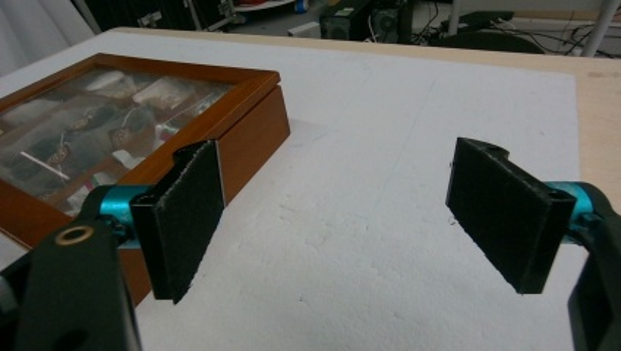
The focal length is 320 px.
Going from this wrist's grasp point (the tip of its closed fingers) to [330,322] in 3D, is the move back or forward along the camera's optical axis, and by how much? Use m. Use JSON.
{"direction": "forward", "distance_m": 0.060}

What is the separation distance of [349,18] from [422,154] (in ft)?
4.778

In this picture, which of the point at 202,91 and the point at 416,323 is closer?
the point at 416,323

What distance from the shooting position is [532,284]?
0.075m

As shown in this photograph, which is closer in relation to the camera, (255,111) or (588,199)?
(588,199)

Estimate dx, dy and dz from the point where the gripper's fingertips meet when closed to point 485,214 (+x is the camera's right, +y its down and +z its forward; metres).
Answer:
(0.040, 0.004, -0.024)

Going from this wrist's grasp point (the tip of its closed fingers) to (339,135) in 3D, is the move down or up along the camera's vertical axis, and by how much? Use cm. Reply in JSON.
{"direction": "up", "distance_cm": 4.3}

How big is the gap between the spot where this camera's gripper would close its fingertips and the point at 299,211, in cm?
12.3

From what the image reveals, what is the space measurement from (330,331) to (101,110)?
0.267 m

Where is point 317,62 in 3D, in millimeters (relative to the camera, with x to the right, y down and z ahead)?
(9, -146, 412)

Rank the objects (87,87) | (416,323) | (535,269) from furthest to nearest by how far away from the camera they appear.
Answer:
(87,87) → (416,323) → (535,269)

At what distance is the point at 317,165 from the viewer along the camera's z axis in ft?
0.873

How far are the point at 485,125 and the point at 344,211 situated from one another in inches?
6.03

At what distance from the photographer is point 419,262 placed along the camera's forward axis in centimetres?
19.0

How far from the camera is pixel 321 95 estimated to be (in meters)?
0.348

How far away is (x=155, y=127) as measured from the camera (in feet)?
0.810

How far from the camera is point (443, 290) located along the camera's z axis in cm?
17.6

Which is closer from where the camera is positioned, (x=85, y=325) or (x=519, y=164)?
(x=85, y=325)

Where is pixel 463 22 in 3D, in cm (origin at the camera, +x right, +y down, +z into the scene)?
(97.7, -97.3, 201.5)

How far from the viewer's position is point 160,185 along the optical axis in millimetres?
77

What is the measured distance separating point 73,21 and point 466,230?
226.4cm

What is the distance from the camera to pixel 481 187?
0.090m

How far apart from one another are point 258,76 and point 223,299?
0.171 m

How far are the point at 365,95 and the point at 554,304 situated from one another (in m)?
0.240

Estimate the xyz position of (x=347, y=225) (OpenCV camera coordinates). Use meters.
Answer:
(0.026, 0.035, 0.217)

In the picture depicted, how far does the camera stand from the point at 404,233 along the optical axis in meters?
0.206

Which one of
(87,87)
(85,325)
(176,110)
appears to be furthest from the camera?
(87,87)
